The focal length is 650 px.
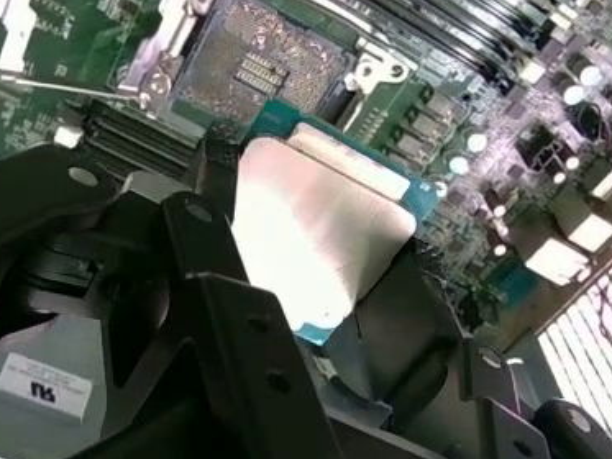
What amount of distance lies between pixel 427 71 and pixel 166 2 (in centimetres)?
10.7

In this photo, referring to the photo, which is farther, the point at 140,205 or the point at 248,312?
the point at 140,205

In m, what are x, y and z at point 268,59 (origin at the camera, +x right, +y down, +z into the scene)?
(-0.015, -0.067, 0.260)

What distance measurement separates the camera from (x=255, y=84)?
0.266m

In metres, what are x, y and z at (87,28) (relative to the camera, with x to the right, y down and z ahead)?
(-0.087, -0.080, 0.256)

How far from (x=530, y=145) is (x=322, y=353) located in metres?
0.131

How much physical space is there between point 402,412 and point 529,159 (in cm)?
19.5

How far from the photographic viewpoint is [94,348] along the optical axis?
23.5cm

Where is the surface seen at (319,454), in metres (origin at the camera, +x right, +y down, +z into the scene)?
(0.001, 0.024, 0.068)

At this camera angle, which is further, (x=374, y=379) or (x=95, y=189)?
(x=374, y=379)

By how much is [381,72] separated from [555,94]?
0.242ft

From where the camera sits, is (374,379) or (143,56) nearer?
(374,379)

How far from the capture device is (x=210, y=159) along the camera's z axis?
0.431ft

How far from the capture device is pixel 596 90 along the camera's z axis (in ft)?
0.911

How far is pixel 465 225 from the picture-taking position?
1.024 feet

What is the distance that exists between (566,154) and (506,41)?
0.057 m

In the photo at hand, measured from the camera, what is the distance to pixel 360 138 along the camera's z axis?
0.286 meters

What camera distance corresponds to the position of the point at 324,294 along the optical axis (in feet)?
0.517

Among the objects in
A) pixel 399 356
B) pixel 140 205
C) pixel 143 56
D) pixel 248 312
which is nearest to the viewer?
pixel 248 312

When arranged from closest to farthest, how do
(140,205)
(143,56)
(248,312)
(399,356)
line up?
(248,312) < (140,205) < (399,356) < (143,56)

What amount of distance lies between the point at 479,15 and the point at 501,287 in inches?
5.32

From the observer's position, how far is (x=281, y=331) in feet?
0.281

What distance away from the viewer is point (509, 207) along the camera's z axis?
0.307m
